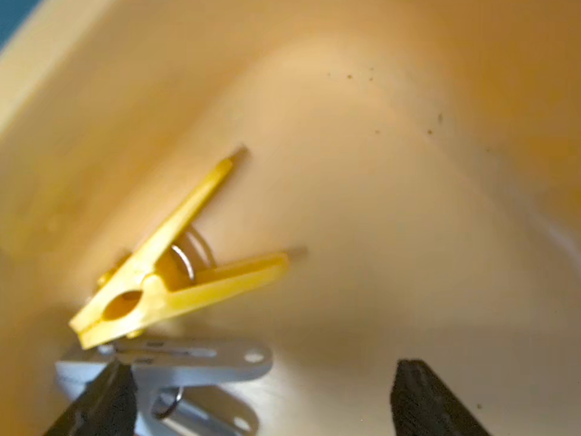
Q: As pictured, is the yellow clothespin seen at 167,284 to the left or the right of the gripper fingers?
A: Left
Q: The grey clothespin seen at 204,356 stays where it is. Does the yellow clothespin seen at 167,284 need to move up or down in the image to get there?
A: Down
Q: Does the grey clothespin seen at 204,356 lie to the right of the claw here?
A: No
